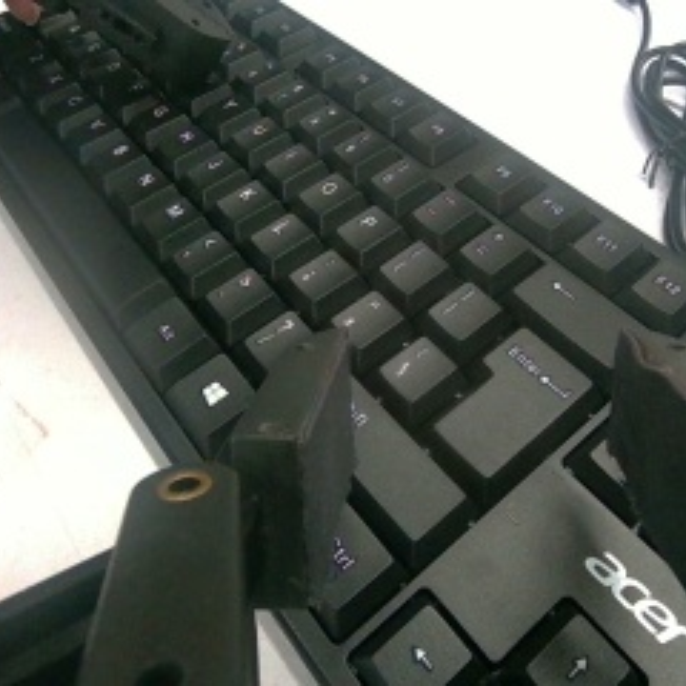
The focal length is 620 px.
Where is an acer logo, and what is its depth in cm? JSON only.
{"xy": [653, 615], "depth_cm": 11.3}
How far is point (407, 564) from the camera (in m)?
0.12
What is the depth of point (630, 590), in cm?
11.6
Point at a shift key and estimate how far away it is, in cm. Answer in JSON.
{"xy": [535, 398], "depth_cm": 13.5}
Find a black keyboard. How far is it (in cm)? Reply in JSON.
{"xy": [261, 207], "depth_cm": 17.4}
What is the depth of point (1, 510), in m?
0.15
